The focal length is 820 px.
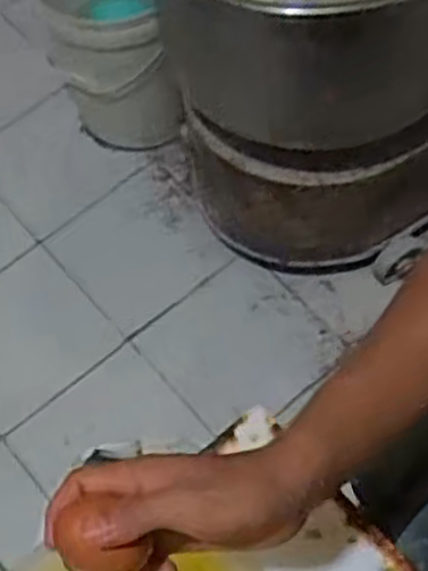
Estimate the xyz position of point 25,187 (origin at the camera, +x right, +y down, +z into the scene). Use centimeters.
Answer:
(-40.2, -20.6, 177.0)

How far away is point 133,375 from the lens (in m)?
1.540

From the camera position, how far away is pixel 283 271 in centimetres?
154.2

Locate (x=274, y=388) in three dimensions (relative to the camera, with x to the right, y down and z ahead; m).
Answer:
(0.115, 0.198, 1.564)

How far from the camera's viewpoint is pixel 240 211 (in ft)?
4.619

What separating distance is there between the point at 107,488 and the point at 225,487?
0.197 ft

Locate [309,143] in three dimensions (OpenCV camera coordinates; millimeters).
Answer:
(135, -200, 1203)

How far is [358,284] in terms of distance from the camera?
155.1 centimetres

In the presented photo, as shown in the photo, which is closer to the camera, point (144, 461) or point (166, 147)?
point (144, 461)

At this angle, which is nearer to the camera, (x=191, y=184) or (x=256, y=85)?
(x=256, y=85)

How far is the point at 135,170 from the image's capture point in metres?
1.713

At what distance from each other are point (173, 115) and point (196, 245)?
28.0 cm

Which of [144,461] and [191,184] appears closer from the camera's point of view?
[144,461]

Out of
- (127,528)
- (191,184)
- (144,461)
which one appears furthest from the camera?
(191,184)

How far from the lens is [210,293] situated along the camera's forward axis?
155.7 centimetres

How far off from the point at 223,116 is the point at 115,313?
546 mm

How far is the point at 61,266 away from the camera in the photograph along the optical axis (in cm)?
161.7

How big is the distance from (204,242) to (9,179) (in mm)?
450

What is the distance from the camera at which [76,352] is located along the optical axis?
60.70 inches

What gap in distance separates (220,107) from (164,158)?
61.2 cm

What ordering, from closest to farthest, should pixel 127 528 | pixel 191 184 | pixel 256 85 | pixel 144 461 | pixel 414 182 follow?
pixel 127 528, pixel 144 461, pixel 256 85, pixel 414 182, pixel 191 184

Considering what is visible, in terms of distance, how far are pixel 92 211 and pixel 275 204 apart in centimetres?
44.9

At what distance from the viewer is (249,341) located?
1567 millimetres
